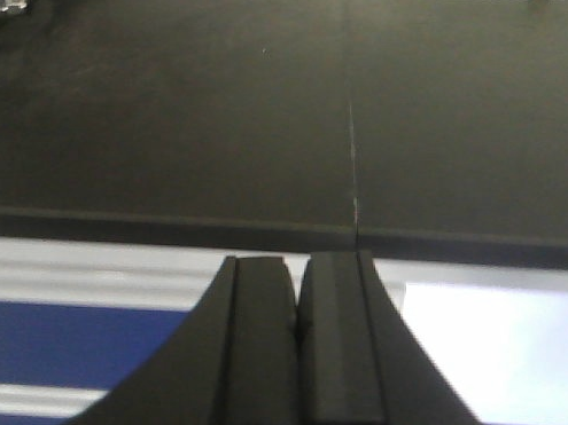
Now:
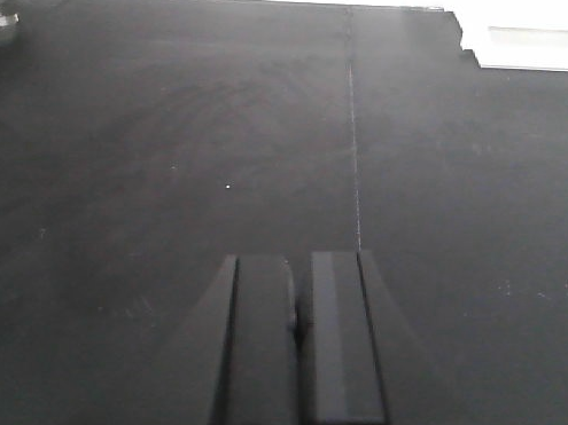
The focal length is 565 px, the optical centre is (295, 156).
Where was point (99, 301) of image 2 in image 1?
[193, 93]
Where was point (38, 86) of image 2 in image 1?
[122, 2]
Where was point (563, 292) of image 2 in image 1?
[467, 92]
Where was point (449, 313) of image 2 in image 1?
[397, 99]
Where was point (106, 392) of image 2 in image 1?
[206, 122]
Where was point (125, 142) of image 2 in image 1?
[190, 30]
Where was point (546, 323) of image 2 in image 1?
[454, 102]
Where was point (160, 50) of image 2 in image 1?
out of view
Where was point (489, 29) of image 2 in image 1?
out of view
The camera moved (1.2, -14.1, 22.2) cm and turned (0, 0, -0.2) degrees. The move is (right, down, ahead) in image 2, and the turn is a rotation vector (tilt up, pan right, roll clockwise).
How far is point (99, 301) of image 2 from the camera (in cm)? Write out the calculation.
Match in image 1: (193, 93)
Lens distortion: small
With the camera's turn undone = (193, 93) rotated by (0, 0, 0.2) degrees = (193, 93)
Parallax in y = 93 - 301 = -208 px
Pixels from centre = 93 - 156 = -63 px
Depth = (focal length * move down - pixels from centre * move ahead) / parallax = (565 * (-14.1) - (-63) * 22.2) / (-208) = (-7966.5 - (-1398.6)) / (-208) = -6567.9 / (-208) = 31.6 cm
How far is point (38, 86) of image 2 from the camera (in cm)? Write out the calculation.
Match in image 1: (122, 2)
Lens distortion: small
With the camera's turn undone = (122, 2) rotated by (0, 0, 0.2) degrees = (123, 1)
Parallax in x = 123 - 38 = 85 px
Pixels from centre = 123 - 295 = -172 px
Depth = (focal length * move right - pixels from centre * move ahead) / parallax = (565 * 1.2 - (-172) * 22.2) / 85 = (678 - (-3818.4)) / 85 = 4496.4 / 85 = 52.9 cm
